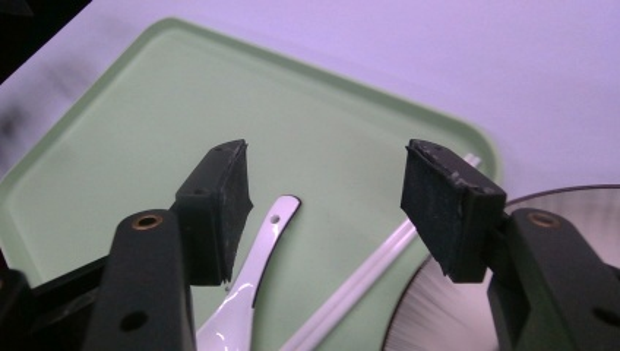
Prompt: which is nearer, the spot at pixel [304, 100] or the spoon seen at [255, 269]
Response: The spoon seen at [255, 269]

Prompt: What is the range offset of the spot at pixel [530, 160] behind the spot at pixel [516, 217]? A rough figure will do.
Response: Approx. 4 in

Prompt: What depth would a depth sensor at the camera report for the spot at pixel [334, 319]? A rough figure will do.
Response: Approx. 6 in

